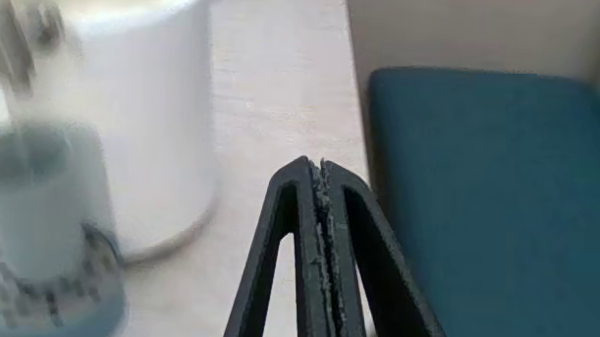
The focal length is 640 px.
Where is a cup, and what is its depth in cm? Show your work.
Pixel: (21, 159)
Edge pixels: (10, 129), (53, 279)
Size in the image = sqrt((53 - 10)^2 + (279 - 129)^2) = 156 px
Physical size: about 12.2 cm
Depth = focal length * physical size / size in the image = 640 * 12.2 / 156 = 50.1 cm
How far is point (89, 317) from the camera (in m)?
0.495
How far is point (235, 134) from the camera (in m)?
0.770
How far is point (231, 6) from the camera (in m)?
1.071
